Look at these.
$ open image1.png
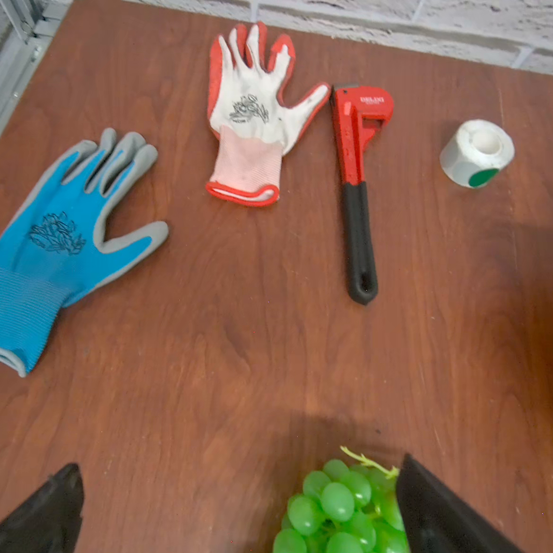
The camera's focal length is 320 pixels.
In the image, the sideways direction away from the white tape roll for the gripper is left.
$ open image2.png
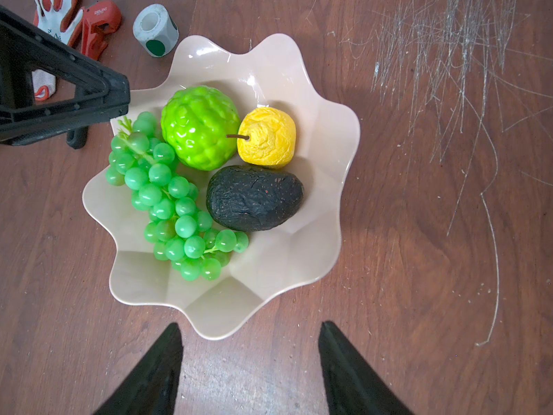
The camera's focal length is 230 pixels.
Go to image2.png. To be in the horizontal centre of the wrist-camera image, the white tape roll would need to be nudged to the right.
